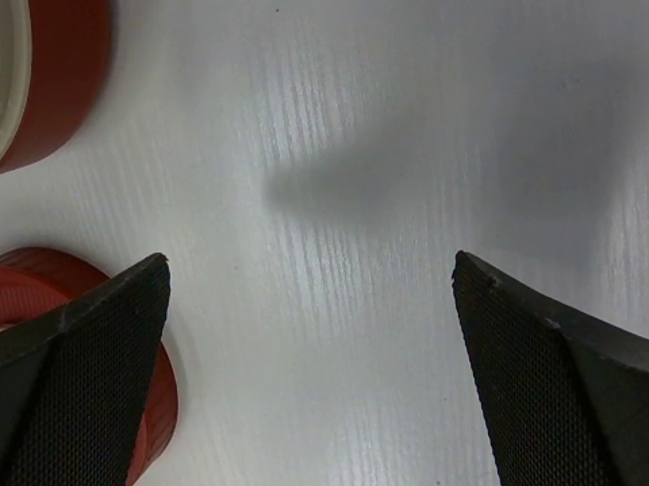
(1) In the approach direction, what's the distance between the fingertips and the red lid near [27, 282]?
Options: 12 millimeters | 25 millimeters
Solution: 25 millimeters
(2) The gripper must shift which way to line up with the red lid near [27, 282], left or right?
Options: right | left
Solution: left
